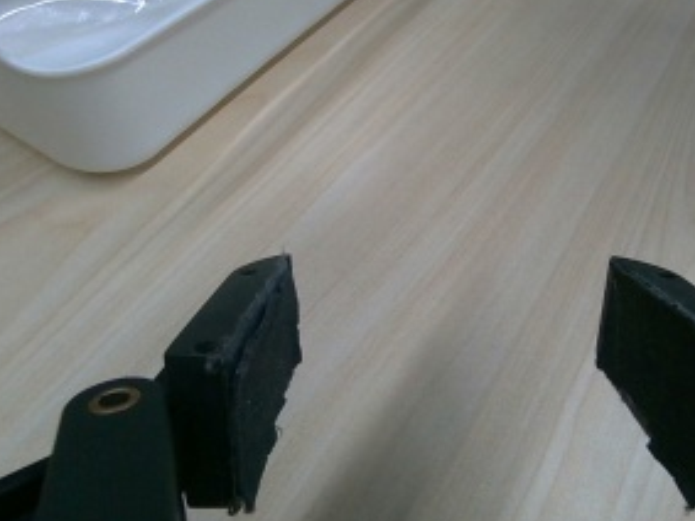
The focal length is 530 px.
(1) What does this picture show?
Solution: The two dark jaws of an open gripper are held over a pale wood-grain surface, with part of a white container with rounded corners at the upper left.
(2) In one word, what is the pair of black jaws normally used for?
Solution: Gripping
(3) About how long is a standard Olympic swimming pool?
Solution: 50 metres
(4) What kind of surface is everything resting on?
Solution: It is a light surface with a wood-grain pattern.
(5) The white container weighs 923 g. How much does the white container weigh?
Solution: 923 g
(6) depth check: the spot at (536, 119) beyond the spot at (524, 391)? Yes or no?
Solution: yes
